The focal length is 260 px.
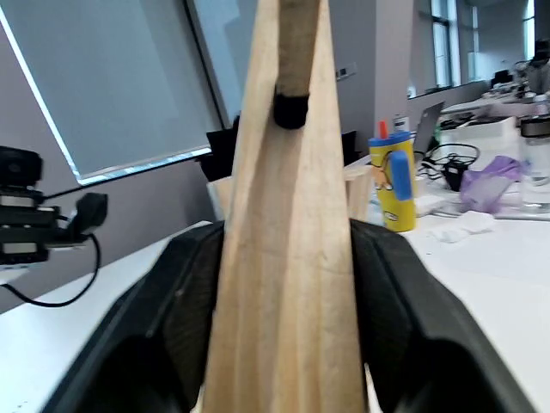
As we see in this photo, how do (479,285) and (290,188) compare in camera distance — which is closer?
(290,188)

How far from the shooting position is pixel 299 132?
0.297 feet

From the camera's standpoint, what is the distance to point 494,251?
438 mm

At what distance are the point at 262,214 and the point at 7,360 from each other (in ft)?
2.267

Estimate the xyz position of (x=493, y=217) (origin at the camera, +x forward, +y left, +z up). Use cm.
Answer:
(53.5, -44.3, 0.5)

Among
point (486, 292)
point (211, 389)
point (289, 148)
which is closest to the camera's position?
point (211, 389)

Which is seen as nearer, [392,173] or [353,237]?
[353,237]

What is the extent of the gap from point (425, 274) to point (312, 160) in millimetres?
49

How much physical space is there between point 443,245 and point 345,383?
1.715 ft

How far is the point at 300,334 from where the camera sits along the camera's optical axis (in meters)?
0.068

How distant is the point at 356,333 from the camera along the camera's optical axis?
0.068 metres

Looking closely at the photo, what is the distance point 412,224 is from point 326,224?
0.564m

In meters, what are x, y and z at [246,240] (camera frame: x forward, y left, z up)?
(0.080, 0.010, -0.006)

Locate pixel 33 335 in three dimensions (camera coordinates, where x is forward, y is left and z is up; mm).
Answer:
(538, 510, -243)

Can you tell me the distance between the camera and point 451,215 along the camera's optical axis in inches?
23.57

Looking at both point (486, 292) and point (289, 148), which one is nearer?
point (289, 148)

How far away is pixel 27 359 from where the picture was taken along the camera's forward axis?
18.32 inches

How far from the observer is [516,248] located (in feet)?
1.415

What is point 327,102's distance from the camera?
9.5 cm

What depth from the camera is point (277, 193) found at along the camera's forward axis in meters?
0.084

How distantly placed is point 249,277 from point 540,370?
0.338m

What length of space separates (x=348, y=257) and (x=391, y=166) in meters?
0.501

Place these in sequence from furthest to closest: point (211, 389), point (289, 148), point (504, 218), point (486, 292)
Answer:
point (504, 218)
point (486, 292)
point (289, 148)
point (211, 389)
